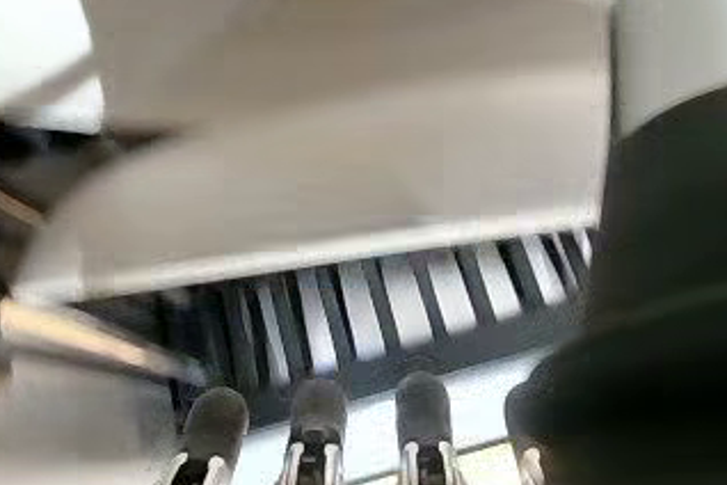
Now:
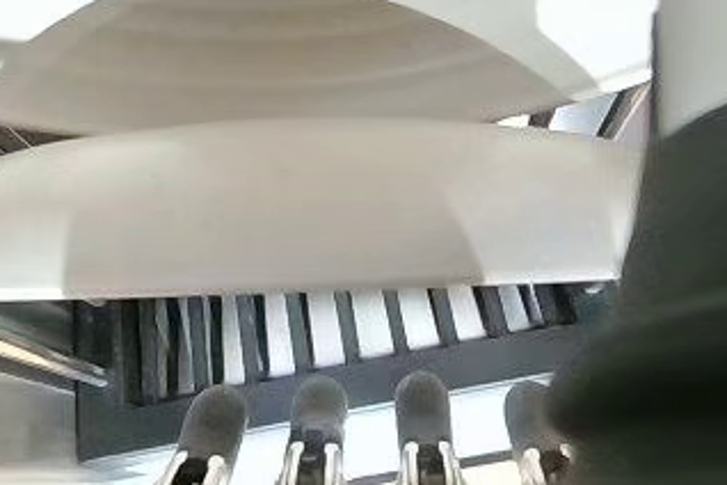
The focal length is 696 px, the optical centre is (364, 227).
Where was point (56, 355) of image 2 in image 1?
[157, 356]
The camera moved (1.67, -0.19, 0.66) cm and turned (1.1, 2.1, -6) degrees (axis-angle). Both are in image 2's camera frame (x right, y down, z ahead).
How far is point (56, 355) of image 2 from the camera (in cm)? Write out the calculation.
Match in image 1: (157, 356)
Lens distortion: small
With the camera's turn undone = (157, 356) rotated by (-1.1, -2.1, 6) degrees = (115, 347)
Disparity in x = 115 - 56 = 59 px
Pixels from centre = 115 - 364 = -249 px
Depth = (focal length * move right - pixels from centre * move ahead) / disparity = (696 * 1.67 - (-249) * 0.66) / 59 = (1162.32 - (-164.34)) / 59 = 1326.66 / 59 = 22.5 cm
